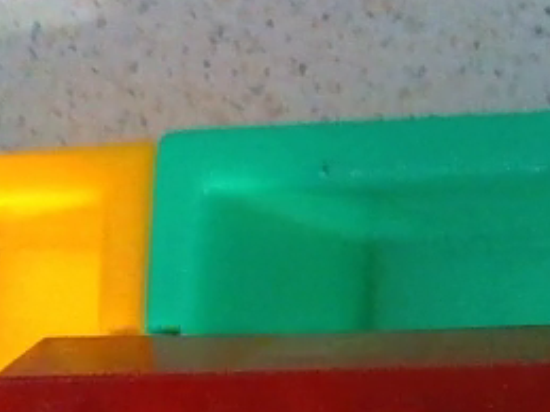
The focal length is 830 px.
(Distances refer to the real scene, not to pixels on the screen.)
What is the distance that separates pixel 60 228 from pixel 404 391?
11.2 centimetres

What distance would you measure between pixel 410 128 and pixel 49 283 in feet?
0.51

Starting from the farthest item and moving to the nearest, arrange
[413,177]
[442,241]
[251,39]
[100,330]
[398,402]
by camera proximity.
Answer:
[251,39] > [442,241] > [100,330] > [413,177] > [398,402]

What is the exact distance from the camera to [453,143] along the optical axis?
4.49 inches

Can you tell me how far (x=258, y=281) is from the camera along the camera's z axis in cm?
14.5

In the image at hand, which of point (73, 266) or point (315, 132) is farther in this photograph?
point (73, 266)

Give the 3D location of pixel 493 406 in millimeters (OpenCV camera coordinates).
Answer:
(20, 18, 76)

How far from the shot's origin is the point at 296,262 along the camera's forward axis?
15.8 cm

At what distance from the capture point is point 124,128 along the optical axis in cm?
24.3

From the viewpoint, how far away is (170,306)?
0.431ft

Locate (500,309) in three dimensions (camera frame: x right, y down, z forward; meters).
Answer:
(0.050, 0.023, 0.183)

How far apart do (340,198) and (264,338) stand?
44mm

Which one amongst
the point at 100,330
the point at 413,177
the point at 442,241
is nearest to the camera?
the point at 413,177

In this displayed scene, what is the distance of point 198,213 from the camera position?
0.13 m

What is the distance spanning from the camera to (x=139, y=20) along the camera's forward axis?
0.25 metres

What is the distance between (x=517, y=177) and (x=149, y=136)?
0.477ft

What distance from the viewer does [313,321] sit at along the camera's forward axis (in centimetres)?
16.5

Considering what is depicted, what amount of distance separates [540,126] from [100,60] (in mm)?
170

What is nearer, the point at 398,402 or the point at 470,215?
the point at 398,402

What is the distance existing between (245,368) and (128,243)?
65mm

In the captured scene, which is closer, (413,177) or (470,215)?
(413,177)

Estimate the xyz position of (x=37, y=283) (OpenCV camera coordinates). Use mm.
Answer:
(-68, 22, 244)

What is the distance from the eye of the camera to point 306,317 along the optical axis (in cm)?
16.3
